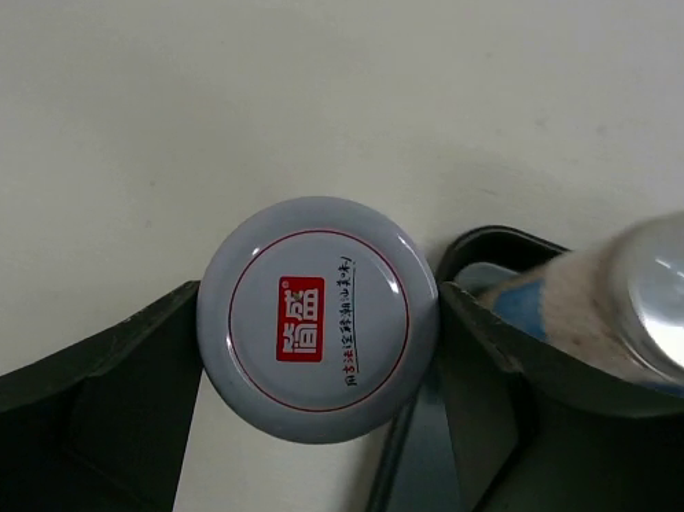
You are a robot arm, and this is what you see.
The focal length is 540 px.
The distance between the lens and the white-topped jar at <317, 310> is 13 centimeters.
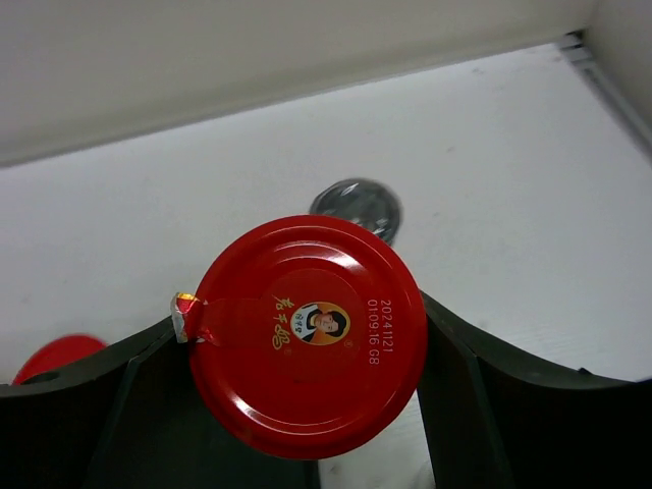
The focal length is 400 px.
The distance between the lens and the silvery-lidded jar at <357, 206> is 27 centimeters.
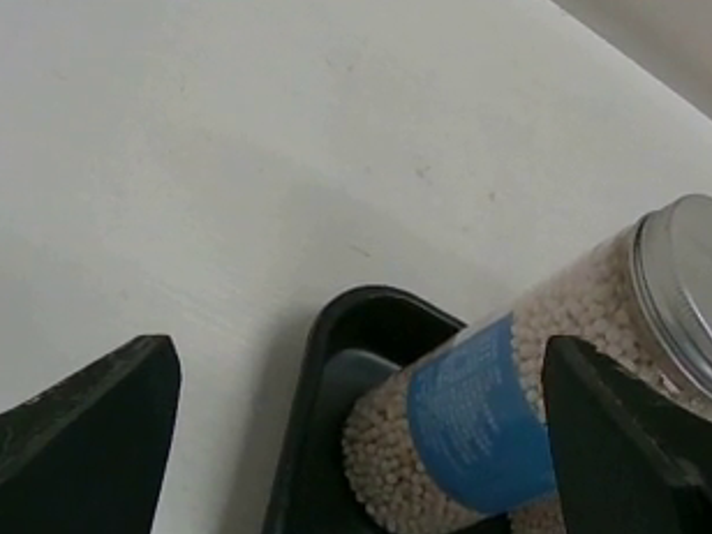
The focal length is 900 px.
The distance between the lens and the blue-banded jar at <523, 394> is 25 centimeters.
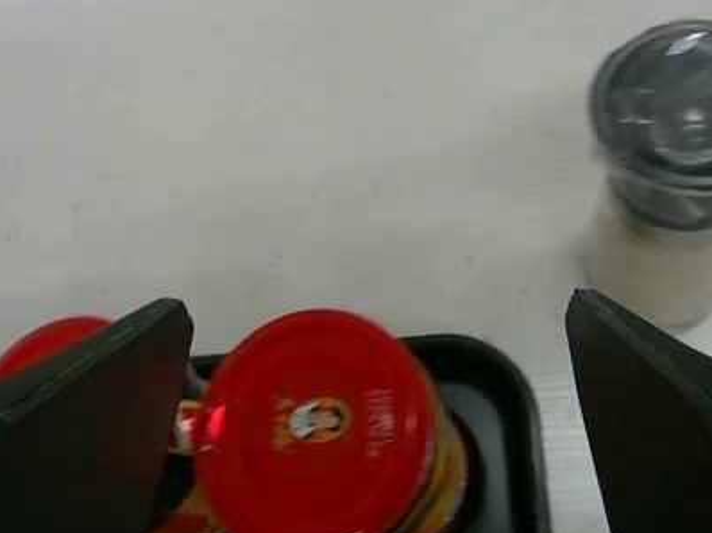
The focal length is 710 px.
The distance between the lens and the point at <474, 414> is 31 centimeters.
